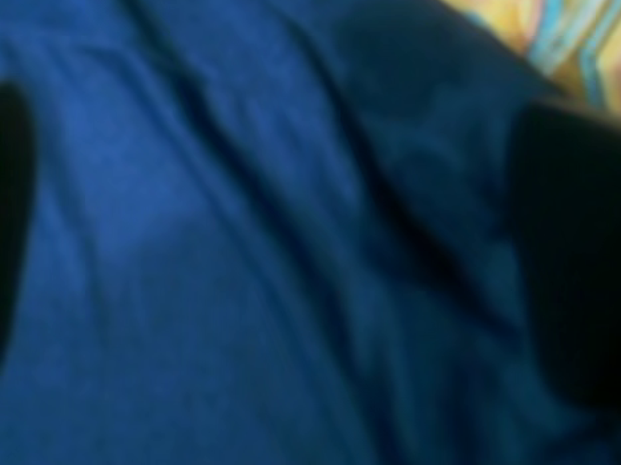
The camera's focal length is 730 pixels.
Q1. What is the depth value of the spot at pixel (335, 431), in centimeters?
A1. 22.9 centimeters.

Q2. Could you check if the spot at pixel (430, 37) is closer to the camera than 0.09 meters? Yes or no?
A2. No.

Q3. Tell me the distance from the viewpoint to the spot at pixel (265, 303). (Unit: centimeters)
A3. 23.6 centimeters.

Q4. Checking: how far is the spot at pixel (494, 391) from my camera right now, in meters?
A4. 0.214 meters.

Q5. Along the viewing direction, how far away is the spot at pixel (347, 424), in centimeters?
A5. 22.8 centimeters.

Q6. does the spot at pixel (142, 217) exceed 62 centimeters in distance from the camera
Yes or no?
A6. No.

